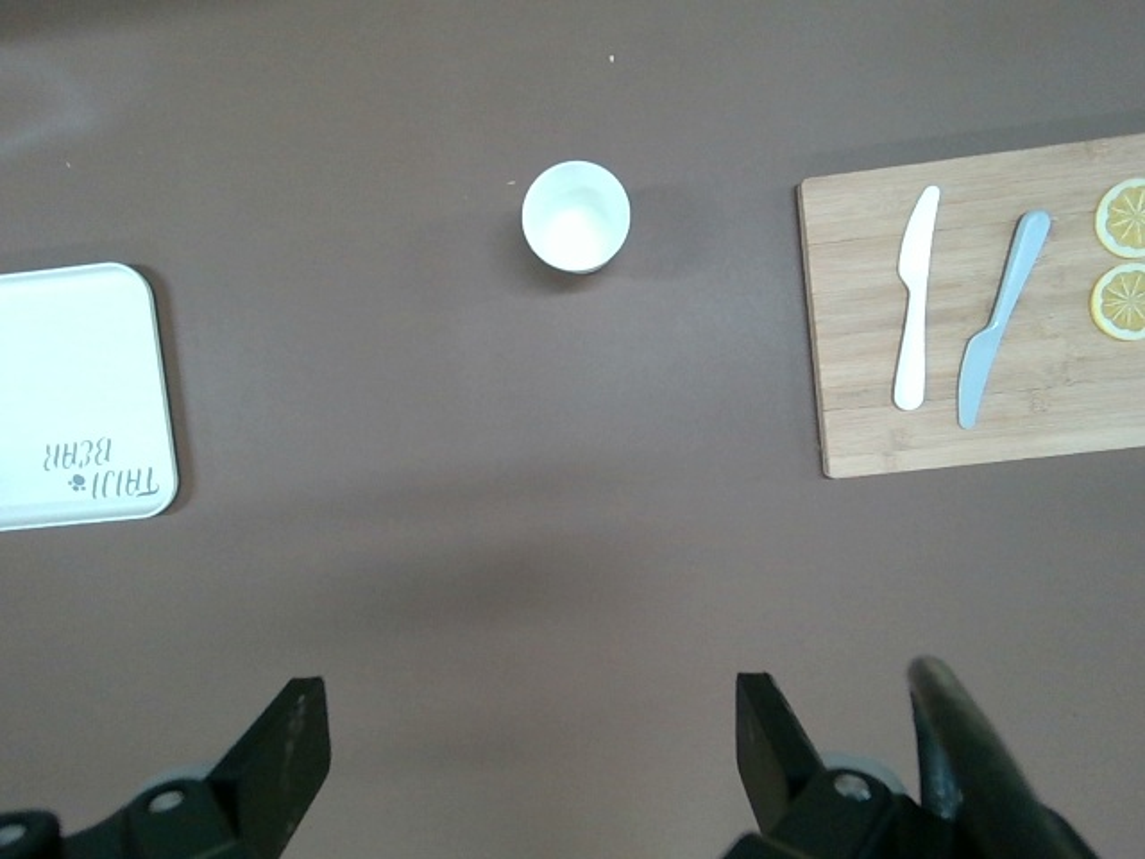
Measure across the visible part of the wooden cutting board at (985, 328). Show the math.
Actual size ~ 23.7 cm
Edge pixels: (969, 159), (999, 460)
Apparent size = sqrt((999 - 969)**2 + (460 - 159)**2) = 302 px
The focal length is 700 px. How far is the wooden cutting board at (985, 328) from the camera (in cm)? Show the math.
Depth = focal length * actual size / apparent size = 700 * 23.7 / 302 = 54.9 cm
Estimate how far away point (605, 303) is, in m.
0.567
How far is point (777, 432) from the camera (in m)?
0.564
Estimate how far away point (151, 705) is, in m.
0.618
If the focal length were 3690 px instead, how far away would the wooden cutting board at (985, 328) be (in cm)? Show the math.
Depth = focal length * actual size / apparent size = 3690 * 23.7 / 302 = 289.6 cm
